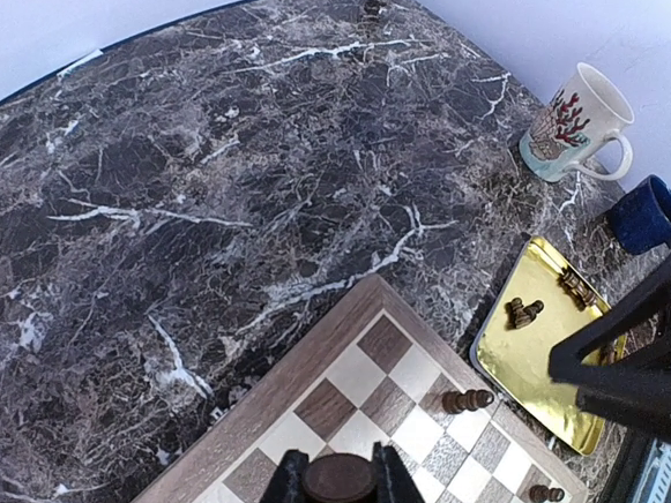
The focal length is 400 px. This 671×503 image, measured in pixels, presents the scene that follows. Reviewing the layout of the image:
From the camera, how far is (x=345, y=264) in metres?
0.32

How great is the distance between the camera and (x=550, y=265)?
15.25 inches

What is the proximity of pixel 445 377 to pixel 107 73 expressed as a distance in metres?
0.43

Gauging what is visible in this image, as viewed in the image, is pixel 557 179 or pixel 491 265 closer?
pixel 491 265

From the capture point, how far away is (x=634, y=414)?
0.444 feet

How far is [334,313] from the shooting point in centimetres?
26.0

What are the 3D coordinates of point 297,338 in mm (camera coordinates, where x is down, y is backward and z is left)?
(63, -281, 28)

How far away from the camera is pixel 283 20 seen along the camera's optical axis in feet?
1.49

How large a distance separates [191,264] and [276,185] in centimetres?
10.2

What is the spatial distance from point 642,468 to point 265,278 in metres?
0.46

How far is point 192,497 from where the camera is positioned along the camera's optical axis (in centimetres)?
18.5

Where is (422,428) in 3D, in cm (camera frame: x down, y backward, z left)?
(12.0, -24.6, -5.9)

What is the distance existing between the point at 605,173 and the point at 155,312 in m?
0.65

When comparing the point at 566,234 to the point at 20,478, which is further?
the point at 566,234

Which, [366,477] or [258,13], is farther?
[258,13]

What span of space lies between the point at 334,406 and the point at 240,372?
70 mm

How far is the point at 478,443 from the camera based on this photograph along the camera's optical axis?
253mm

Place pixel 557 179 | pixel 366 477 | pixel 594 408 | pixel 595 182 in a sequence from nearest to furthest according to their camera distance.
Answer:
pixel 366 477
pixel 594 408
pixel 557 179
pixel 595 182

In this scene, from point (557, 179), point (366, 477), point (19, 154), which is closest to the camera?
point (366, 477)

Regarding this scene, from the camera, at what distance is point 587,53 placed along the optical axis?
1.654ft

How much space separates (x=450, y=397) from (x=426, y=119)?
0.31 m

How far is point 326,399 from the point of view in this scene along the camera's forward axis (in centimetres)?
23.5

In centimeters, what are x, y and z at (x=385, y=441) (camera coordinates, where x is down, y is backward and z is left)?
(12.2, -23.5, -3.2)
